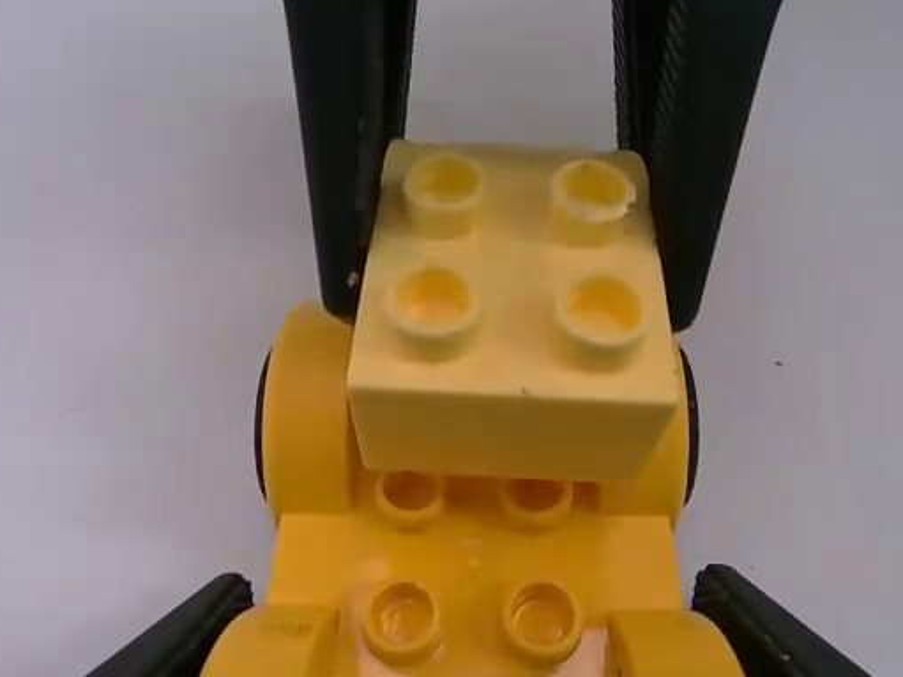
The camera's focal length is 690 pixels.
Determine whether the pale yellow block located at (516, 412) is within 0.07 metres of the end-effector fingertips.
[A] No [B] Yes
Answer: B
